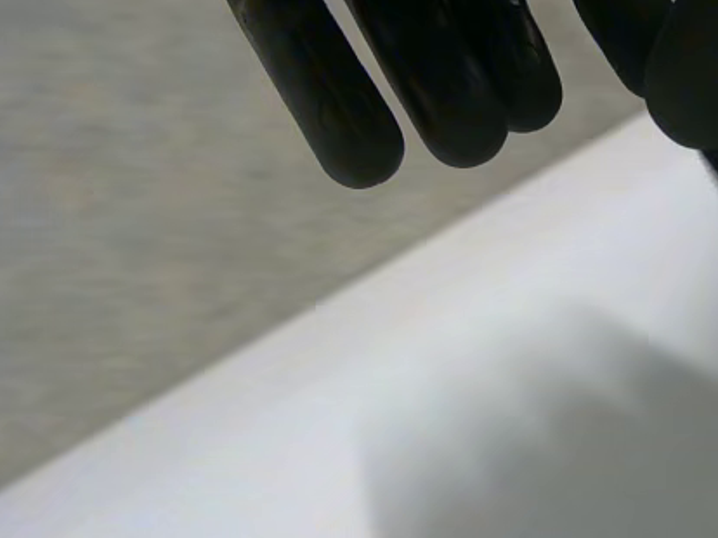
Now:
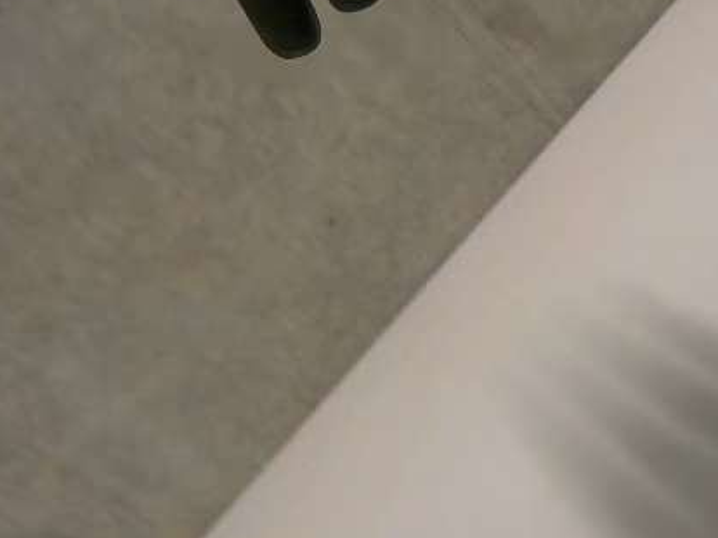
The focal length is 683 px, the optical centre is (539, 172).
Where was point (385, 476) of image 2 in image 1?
[166, 487]
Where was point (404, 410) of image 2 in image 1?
[240, 412]
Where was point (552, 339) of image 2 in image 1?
[448, 356]
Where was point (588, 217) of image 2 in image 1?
[556, 234]
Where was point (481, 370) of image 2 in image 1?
[347, 380]
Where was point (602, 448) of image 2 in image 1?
[437, 511]
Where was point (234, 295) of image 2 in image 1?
[114, 221]
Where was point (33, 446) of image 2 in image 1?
out of view
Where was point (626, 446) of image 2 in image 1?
[473, 517]
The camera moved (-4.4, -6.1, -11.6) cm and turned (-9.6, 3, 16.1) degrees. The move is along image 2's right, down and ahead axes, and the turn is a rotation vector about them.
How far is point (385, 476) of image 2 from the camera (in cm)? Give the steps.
In image 1: (166, 487)
Lens distortion: small
Corrected for the turn = (166, 487) rotated by (9.6, -3, -16.1) degrees = (231, 454)
Shift in x = 231 - 385 = -154 px
Pixels from centre = 231 - 539 = -308 px
Depth = (focal length * move right - pixels from centre * move ahead) / shift = (683 * (-4.4) - (-308) * (-11.6)) / (-154) = (-3005.2 - 3572.8) / (-154) = -6578 / (-154) = 42.7 cm
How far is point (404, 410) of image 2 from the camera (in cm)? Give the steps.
In image 1: (240, 412)
Lens distortion: small
Corrected for the turn = (240, 412) rotated by (9.6, -3, -16.1) degrees = (275, 369)
Shift in x = 275 - 404 = -129 px
Pixels from centre = 275 - 539 = -264 px
Depth = (focal length * move right - pixels from centre * move ahead) / shift = (683 * (-4.4) - (-264) * (-11.6)) / (-129) = (-3005.2 - 3062.4) / (-129) = -6067.6 / (-129) = 47.0 cm
